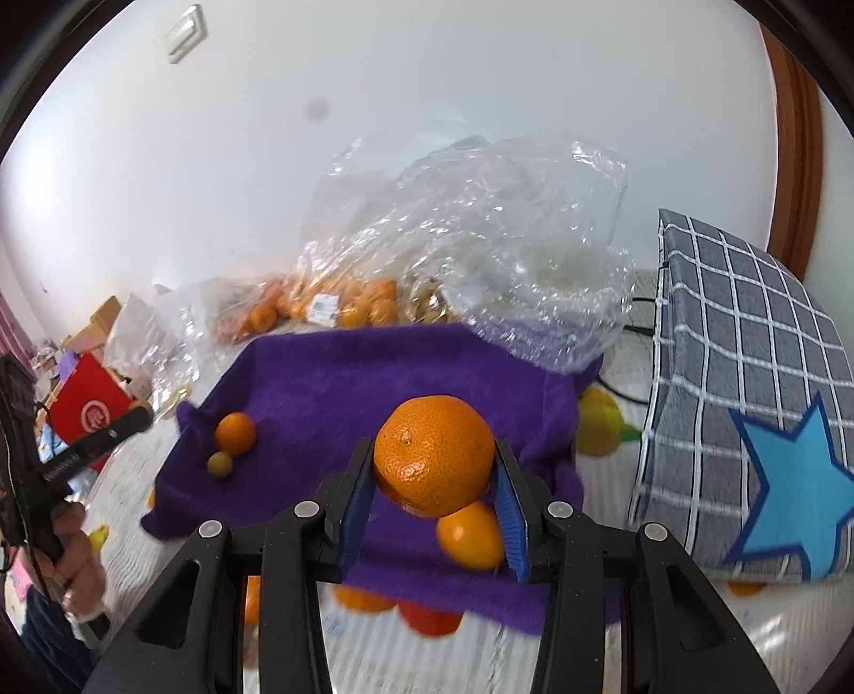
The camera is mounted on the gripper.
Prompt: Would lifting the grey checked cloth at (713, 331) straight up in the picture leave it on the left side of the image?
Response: no

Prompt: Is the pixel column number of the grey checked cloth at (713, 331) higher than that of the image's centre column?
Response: yes

